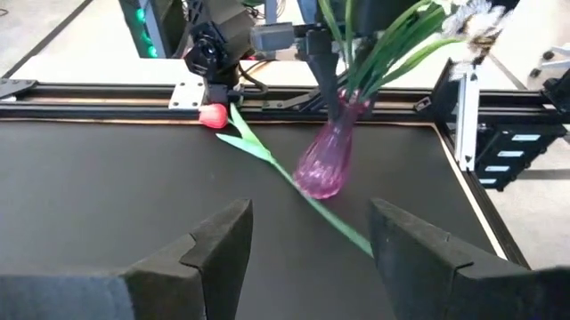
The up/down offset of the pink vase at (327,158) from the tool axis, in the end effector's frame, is 0.050 m down.
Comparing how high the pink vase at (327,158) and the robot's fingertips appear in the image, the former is higher.
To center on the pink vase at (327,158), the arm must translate right.
